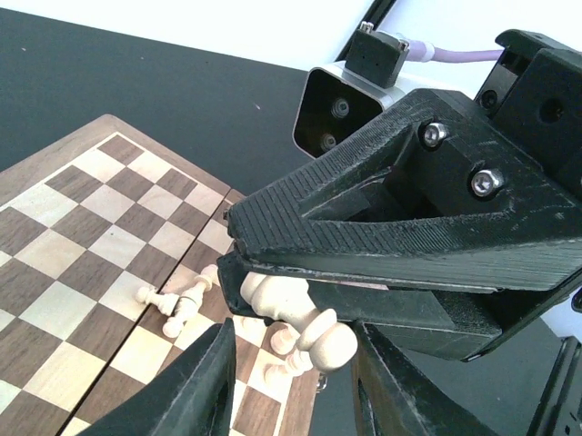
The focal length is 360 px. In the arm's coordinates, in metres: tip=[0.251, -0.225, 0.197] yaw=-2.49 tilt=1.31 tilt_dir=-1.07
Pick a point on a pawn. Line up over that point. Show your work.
Pawn: pixel (146, 295)
Going straight down, the gripper lands at: (294, 343)
Offset right in the picture ≈ -0.032 m
Offset up in the picture ≈ 0.098 m
Picture right, in the arm's axes = (cos(yaw), sin(yaw)) = (cos(-2.49), sin(-2.49)) = (-0.795, -0.606)
Picture up, in the arm's axes = (-sin(yaw), cos(yaw)) = (0.606, -0.795)
Move = offset right · picture right + offset up · picture up = -0.032 · (-0.795, -0.606) + 0.098 · (0.606, -0.795) = (0.085, -0.059) m
Goal = tip + move = (0.251, -0.225) + (0.085, -0.059) = (0.336, -0.284) m
Length of the move = √(0.085² + (-0.059)²) = 0.103 m
Lined up before the move (within 0.02 m)? 0.103 ≥ 0.02, so no
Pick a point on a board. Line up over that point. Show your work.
Board: pixel (107, 215)
Going straight down, the gripper lands at: (294, 343)
Offset right in the picture ≈ -0.081 m
Offset up in the picture ≈ 0.158 m
Picture right, in the arm's axes = (cos(yaw), sin(yaw)) = (cos(-2.49), sin(-2.49)) = (-0.795, -0.606)
Picture up, in the arm's axes = (-sin(yaw), cos(yaw)) = (0.606, -0.795)
Move = offset right · picture right + offset up · picture up = -0.081 · (-0.795, -0.606) + 0.158 · (0.606, -0.795) = (0.160, -0.077) m
Goal = tip + move = (0.251, -0.225) + (0.160, -0.077) = (0.411, -0.302) m
Length of the move = √(0.160² + (-0.077)²) = 0.178 m
Lined up before the move (within 0.02 m)? 0.178 ≥ 0.02, so no
